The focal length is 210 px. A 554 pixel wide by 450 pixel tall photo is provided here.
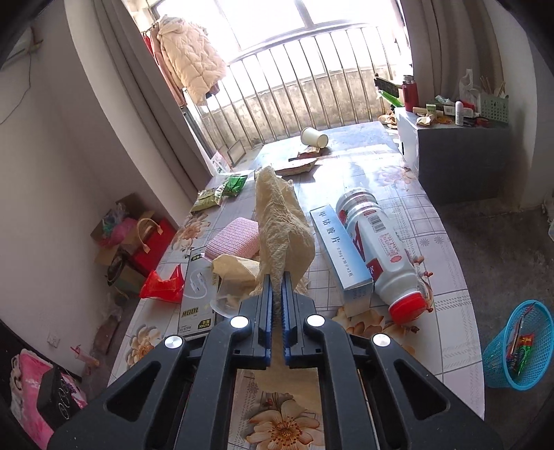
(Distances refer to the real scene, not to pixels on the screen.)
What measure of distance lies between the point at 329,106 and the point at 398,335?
2174 mm

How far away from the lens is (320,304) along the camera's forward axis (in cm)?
26.0

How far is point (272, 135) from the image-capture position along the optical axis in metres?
2.220

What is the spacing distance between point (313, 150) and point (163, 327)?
25.24 inches

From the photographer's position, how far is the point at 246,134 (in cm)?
225.5

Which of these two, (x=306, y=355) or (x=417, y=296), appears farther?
(x=417, y=296)

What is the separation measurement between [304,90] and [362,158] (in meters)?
1.740

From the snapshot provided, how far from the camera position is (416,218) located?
29.0 centimetres

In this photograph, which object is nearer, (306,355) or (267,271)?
(306,355)

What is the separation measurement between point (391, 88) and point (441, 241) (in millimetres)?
1424

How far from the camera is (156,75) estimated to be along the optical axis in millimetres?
838

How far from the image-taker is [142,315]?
350mm

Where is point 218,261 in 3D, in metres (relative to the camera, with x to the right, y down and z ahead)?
(-0.069, 0.039, 0.249)

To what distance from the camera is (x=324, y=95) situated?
1767 millimetres

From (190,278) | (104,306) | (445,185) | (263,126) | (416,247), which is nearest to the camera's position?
(416,247)

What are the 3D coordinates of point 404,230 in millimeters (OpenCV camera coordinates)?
(200, 2, 285)

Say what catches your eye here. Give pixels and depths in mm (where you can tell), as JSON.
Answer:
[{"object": "crumpled beige paper", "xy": [280, 222], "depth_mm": 136}, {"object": "paper cup", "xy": [313, 137], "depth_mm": 684}, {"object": "blue basket", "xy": [519, 350]}, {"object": "blue-white carton", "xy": [339, 256], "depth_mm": 216}, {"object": "white red-capped bottle", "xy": [377, 253], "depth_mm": 217}]

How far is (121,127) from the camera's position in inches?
34.74
